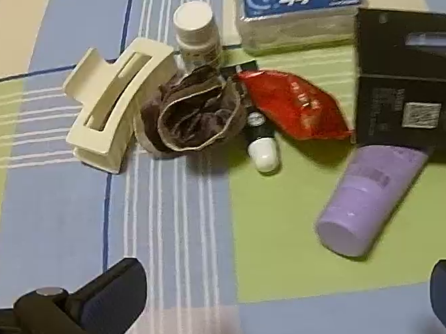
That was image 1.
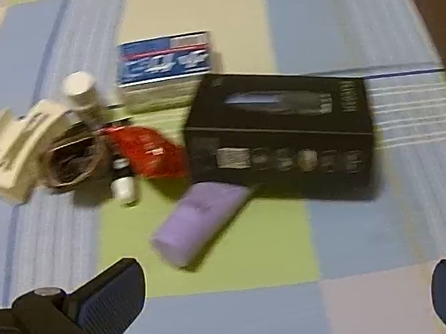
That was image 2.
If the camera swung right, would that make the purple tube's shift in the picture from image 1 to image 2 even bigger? Yes.
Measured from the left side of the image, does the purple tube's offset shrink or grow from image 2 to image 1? Grow.
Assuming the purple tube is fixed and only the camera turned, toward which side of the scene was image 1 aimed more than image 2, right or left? Left.
